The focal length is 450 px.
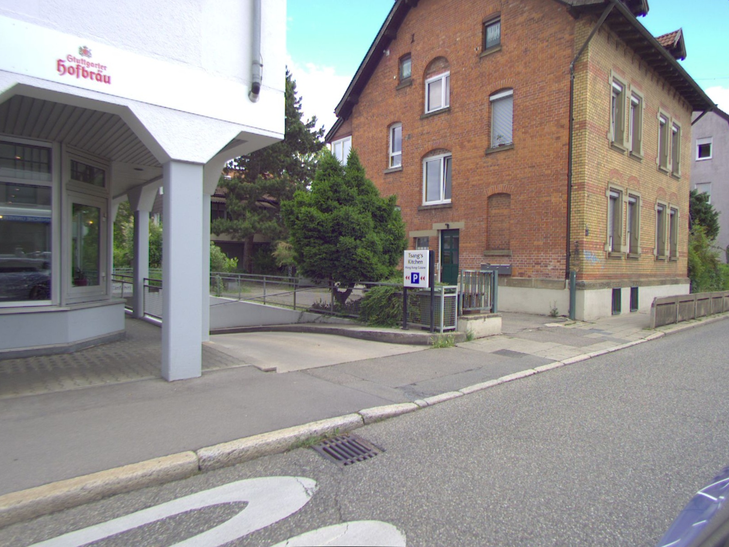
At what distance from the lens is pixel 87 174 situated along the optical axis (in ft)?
28.0

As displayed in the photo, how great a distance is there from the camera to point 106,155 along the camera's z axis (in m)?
7.65

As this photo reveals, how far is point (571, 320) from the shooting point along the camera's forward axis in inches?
502

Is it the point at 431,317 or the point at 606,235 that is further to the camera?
the point at 606,235

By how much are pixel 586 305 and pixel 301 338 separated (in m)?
8.46

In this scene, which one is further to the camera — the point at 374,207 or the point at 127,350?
the point at 374,207

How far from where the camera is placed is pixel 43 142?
6543 millimetres

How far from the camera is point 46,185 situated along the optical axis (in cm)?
669

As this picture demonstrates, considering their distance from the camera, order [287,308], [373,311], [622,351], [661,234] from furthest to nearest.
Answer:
[661,234]
[287,308]
[373,311]
[622,351]

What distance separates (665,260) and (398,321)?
13525 mm

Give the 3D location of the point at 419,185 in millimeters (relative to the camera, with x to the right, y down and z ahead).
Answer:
(2142, -3268, 17585)

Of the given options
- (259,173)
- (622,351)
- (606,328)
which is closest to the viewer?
(622,351)

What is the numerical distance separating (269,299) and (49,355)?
10.9 metres

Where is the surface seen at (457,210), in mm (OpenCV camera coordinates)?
(3318, -2168, 16293)

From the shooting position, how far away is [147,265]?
26.0m

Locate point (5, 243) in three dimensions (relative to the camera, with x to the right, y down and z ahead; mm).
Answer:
(-11557, -918, 14134)

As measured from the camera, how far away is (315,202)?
11692 millimetres

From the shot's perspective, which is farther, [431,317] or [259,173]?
[259,173]

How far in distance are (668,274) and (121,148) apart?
19.5 metres

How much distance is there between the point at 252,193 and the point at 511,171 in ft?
61.3

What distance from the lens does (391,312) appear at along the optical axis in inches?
397

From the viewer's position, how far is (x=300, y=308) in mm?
13742

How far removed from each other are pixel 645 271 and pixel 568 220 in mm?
5259
